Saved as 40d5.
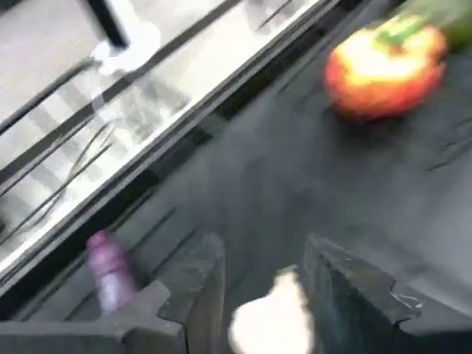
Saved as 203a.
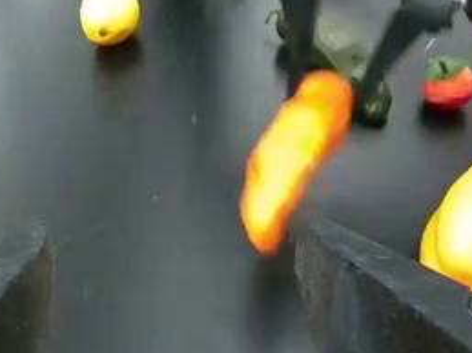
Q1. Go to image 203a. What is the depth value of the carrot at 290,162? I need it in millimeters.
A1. 296 mm.

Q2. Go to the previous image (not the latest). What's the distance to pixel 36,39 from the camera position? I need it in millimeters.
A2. 1822 mm.

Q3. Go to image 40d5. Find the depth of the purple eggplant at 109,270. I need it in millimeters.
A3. 249 mm.

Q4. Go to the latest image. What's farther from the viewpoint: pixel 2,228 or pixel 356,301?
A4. Pixel 2,228.

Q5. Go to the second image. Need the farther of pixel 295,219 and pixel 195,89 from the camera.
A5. Pixel 195,89.

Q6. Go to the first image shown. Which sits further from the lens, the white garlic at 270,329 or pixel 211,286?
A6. The white garlic at 270,329.

